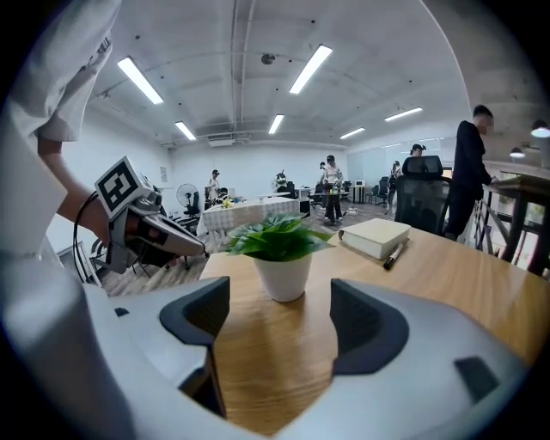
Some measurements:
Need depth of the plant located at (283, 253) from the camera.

Approx. 17.4cm.

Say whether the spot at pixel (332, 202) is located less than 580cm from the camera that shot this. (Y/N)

Y.

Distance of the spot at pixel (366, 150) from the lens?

Approx. 477.4cm.

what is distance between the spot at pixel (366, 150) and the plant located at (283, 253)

Approx. 671.8cm.

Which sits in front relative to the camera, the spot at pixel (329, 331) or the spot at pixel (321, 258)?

The spot at pixel (329, 331).

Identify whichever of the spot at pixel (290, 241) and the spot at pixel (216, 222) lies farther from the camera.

The spot at pixel (216, 222).

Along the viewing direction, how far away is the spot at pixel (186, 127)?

Approx. 254.2cm.

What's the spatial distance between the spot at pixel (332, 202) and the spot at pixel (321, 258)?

Approx. 307.5cm.

